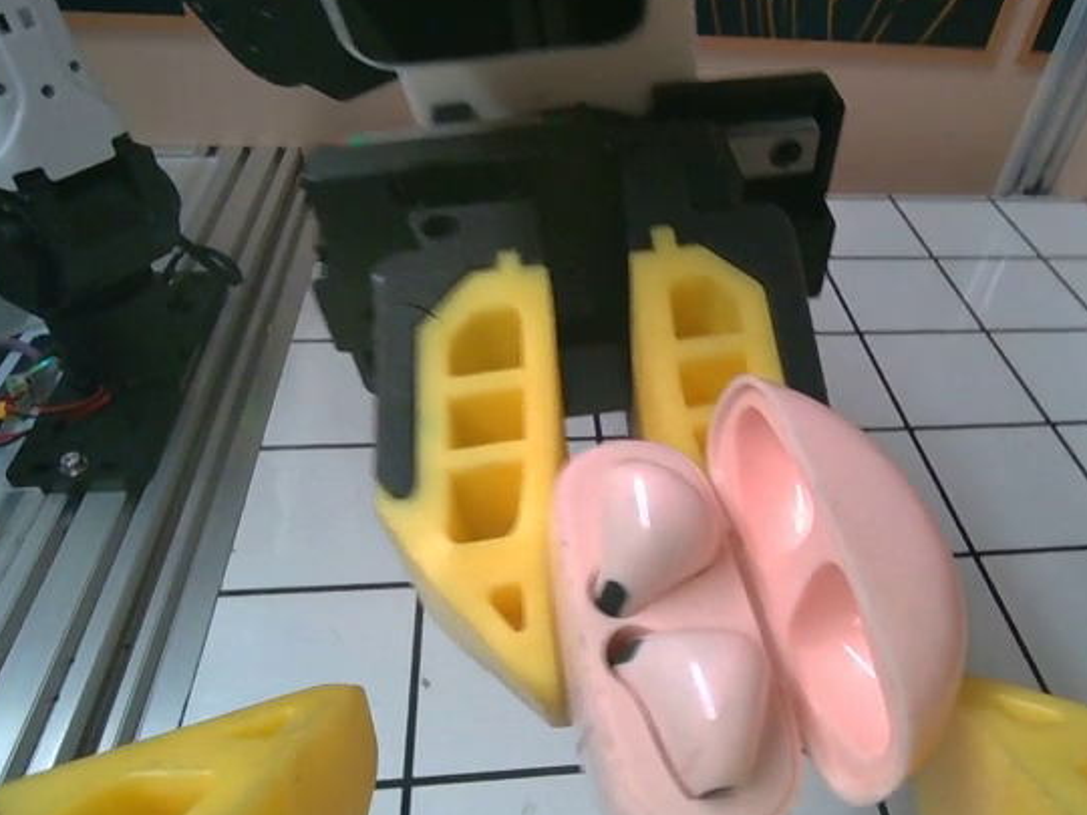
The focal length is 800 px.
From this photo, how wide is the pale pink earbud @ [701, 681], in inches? approximately 0.5 inches
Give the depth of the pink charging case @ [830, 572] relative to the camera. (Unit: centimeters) approximately 8.1 centimeters
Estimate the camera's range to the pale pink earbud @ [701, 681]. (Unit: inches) approximately 3.0 inches
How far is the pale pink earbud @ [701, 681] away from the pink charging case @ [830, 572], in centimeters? approximately 1.8 centimeters
